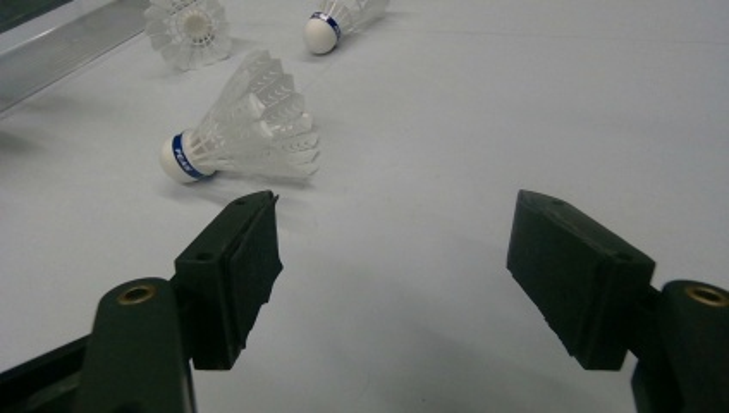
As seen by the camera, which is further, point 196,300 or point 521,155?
point 521,155

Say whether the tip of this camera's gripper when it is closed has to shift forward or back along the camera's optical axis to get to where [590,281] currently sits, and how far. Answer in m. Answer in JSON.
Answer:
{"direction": "back", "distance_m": 0.040}

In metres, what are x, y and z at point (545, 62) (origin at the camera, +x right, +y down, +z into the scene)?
(0.117, -0.092, 0.236)

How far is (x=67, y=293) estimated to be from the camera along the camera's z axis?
0.164 m

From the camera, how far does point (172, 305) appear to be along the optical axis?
63 millimetres

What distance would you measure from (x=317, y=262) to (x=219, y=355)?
85 millimetres

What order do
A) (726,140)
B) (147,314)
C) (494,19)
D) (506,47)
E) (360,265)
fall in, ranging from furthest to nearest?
(494,19)
(506,47)
(726,140)
(360,265)
(147,314)

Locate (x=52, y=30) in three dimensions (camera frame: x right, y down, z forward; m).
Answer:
(-0.373, -0.213, 0.446)

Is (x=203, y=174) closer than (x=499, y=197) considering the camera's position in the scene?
No

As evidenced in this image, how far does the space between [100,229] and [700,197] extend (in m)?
0.276

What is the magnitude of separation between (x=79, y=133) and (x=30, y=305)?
0.151 m

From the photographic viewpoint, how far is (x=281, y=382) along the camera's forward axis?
124 mm

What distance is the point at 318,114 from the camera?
0.232 metres

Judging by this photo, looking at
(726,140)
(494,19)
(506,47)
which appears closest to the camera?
(726,140)

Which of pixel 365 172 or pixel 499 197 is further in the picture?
pixel 365 172

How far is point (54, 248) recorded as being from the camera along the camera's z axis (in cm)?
18.5

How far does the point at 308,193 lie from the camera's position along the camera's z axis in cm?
18.4

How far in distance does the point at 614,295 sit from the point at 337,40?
0.268 meters

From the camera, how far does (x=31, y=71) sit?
1.186 feet

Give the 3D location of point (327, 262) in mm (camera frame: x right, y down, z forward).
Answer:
(-15, 23, 155)

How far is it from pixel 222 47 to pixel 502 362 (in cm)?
31.1

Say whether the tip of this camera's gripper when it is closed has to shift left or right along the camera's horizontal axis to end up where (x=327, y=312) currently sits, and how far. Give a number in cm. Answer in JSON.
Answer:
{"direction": "left", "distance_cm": 2.2}

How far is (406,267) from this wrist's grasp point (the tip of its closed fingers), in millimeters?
40

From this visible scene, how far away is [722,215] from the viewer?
14.5 centimetres

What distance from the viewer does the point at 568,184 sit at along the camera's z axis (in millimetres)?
165

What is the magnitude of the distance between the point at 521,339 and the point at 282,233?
0.344ft

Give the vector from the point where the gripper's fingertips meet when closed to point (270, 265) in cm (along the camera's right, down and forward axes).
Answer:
(-3.2, 0.6, -1.8)
